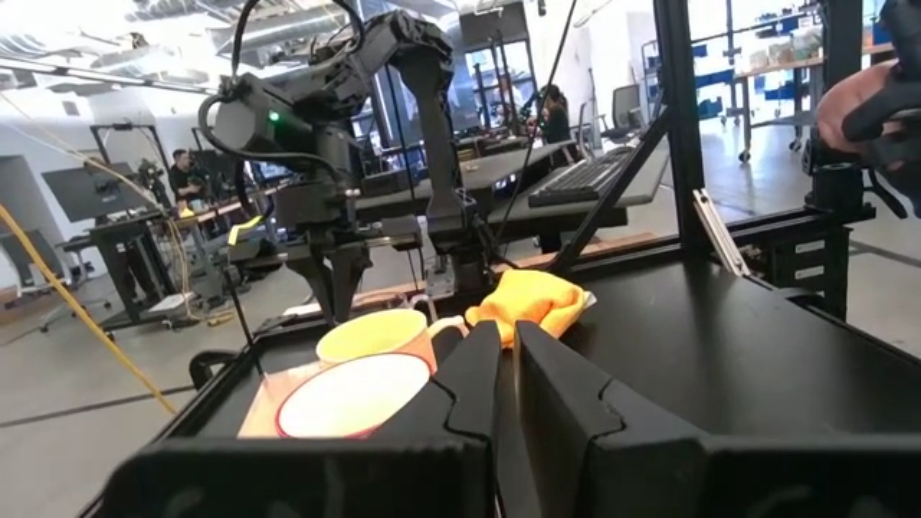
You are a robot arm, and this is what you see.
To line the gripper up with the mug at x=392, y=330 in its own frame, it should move 6.7 cm left and 11.8 cm down.
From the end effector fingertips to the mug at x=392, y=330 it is 26.6 cm.
